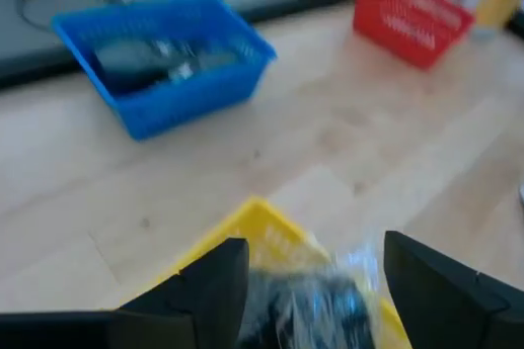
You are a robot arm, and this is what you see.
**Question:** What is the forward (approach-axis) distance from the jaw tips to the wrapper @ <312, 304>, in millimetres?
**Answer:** 48 mm

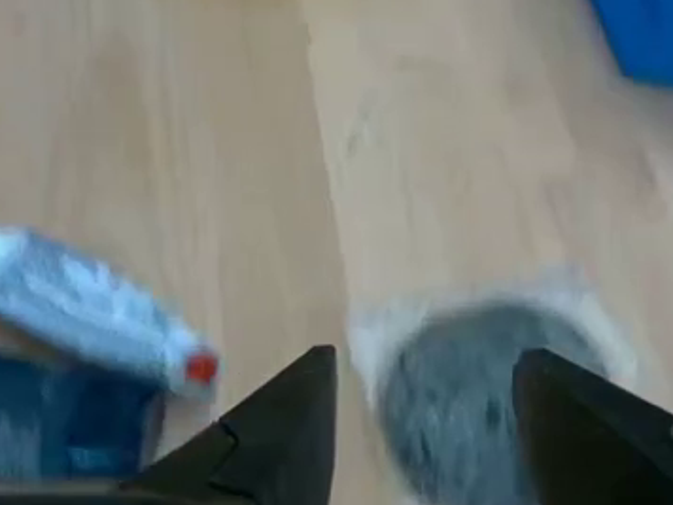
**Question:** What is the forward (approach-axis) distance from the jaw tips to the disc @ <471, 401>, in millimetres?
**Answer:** 99 mm

